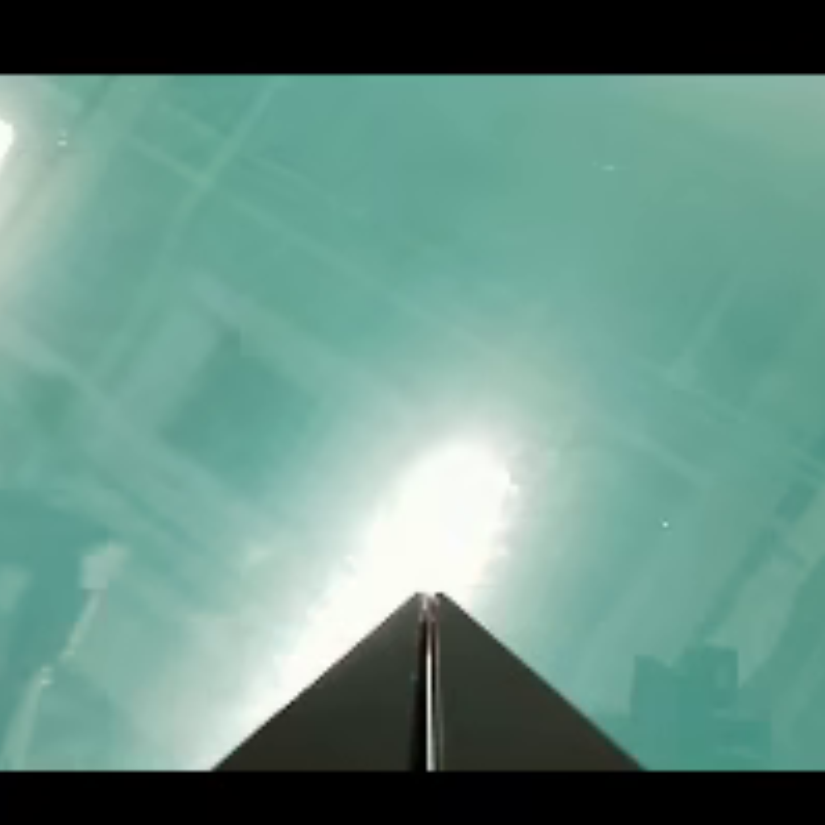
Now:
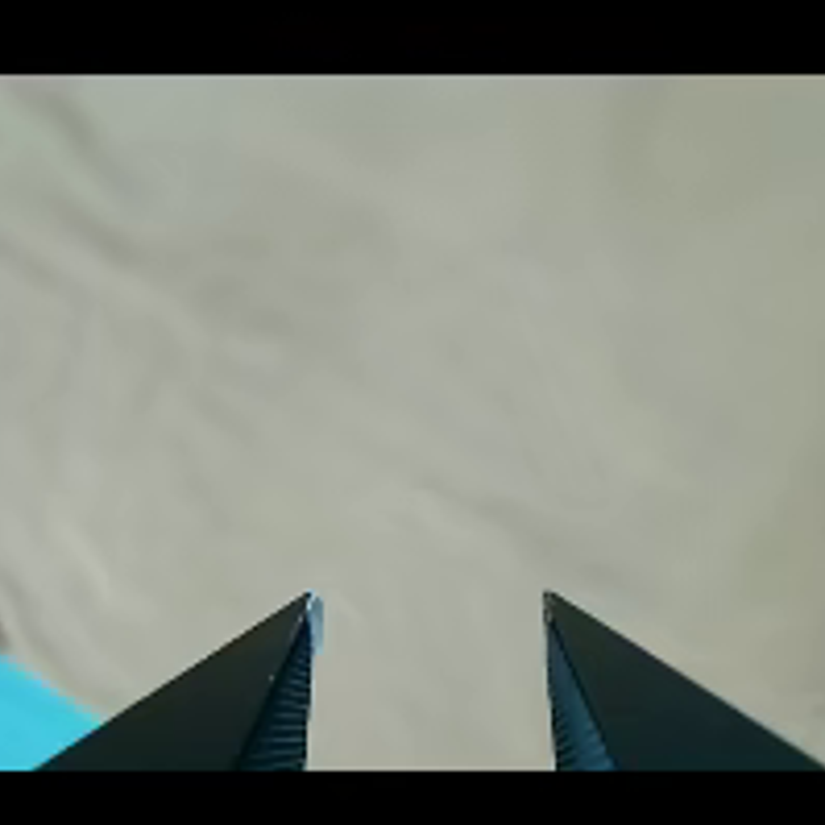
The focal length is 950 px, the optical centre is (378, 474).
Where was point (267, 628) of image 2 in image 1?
on the gripper
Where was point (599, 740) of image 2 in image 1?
on the gripper
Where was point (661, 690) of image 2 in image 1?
on the gripper
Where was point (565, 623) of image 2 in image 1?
on the gripper
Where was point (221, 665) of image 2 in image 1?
on the gripper
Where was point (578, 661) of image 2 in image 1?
on the gripper
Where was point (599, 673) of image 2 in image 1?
on the gripper
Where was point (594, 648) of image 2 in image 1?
on the gripper
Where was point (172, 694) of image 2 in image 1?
on the gripper
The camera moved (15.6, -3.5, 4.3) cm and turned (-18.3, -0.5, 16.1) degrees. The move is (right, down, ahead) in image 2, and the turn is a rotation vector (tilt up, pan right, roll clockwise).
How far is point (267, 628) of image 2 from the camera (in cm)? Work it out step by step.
Same point in image 1: it moves with the camera, so can't triangulate
Depth by eye: about 15.0 cm
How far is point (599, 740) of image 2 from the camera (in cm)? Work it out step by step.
Same point in image 1: it moves with the camera, so can't triangulate
Depth by eye: about 12.9 cm
